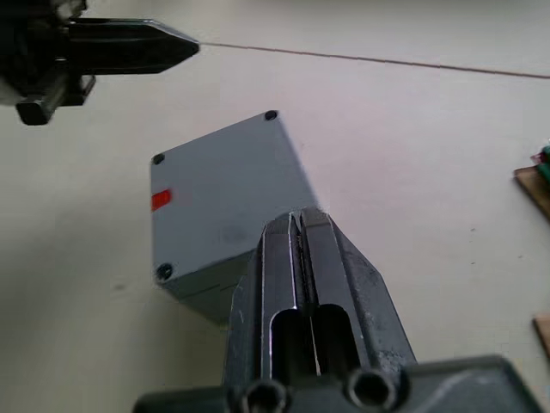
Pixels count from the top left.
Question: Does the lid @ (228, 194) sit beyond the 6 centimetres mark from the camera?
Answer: yes

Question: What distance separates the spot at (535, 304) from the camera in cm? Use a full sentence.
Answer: The depth of the spot at (535, 304) is 14.0 centimetres.

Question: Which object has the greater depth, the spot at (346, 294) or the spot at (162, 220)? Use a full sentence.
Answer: For the spot at (346, 294) versus the spot at (162, 220), the deeper object is the spot at (162, 220).

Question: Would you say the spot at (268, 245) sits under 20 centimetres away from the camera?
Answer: yes

